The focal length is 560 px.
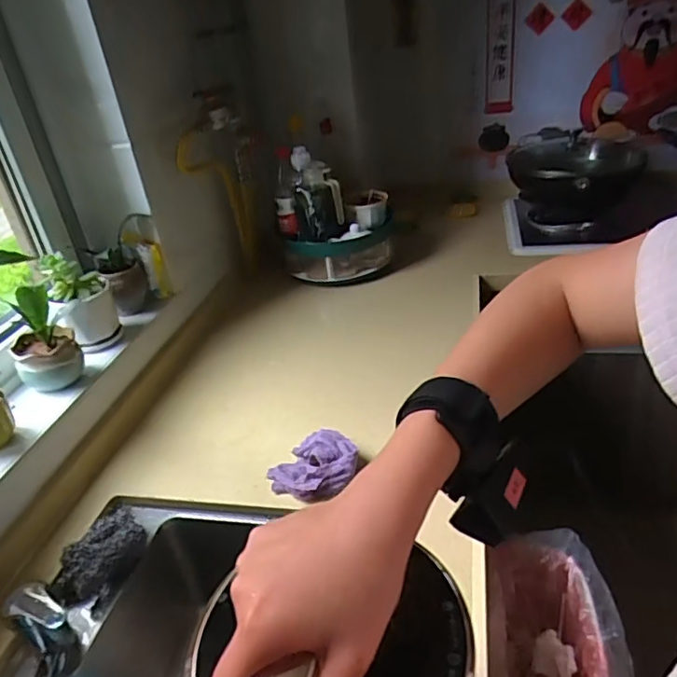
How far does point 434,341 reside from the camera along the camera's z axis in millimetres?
1342

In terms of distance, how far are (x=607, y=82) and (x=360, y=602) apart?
192.9 cm

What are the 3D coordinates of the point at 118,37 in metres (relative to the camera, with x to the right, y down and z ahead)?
(-0.486, -0.666, 1.228)

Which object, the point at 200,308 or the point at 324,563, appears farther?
the point at 200,308

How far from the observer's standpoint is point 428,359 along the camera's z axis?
52.66 inches

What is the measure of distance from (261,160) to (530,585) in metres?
0.984

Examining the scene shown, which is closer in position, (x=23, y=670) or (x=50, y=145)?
(x=23, y=670)

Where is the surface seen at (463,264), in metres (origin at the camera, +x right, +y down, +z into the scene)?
(0.307, -0.181, 1.358)

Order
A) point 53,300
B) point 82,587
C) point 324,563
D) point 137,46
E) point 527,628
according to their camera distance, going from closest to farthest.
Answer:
point 324,563 < point 82,587 < point 527,628 < point 53,300 < point 137,46

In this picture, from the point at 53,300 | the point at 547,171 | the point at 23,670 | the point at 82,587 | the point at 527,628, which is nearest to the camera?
the point at 23,670

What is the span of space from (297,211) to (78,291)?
1.719 ft

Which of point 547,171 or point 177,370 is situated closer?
point 177,370

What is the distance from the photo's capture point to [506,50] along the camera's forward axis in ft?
6.120

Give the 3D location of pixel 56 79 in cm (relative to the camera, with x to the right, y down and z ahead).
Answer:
(-47.7, -43.7, 93.8)

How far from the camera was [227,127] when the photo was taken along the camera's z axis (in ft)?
3.992

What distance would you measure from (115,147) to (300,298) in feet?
1.710

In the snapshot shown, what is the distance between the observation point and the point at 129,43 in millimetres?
1234

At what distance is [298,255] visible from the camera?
1.295m

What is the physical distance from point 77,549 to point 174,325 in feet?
1.767

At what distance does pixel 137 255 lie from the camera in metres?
1.091

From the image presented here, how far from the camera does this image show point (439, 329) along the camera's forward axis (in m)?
1.343

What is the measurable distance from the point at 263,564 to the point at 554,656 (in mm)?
597

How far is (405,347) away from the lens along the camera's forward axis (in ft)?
4.405
